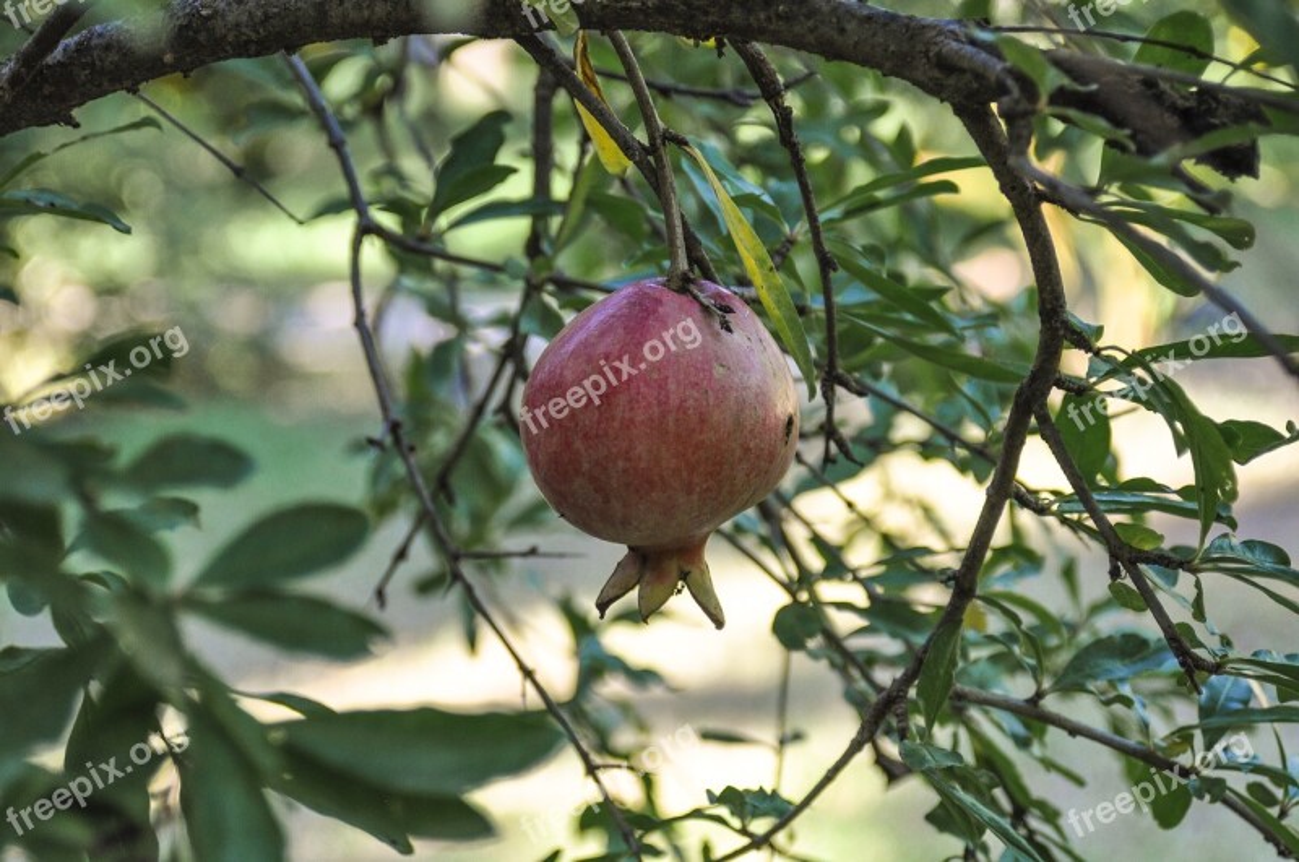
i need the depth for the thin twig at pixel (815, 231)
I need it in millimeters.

Close to 633 mm.

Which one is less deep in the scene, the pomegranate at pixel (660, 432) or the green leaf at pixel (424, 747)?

The green leaf sits closer.

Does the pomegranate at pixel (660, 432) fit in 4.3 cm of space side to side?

Nope.

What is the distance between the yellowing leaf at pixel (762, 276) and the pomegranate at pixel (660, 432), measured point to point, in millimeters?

They're about 63 mm apart.

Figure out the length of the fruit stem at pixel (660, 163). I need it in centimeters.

Around 7.7 cm, longest side.

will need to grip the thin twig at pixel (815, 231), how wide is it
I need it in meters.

It's about 0.004 m across.

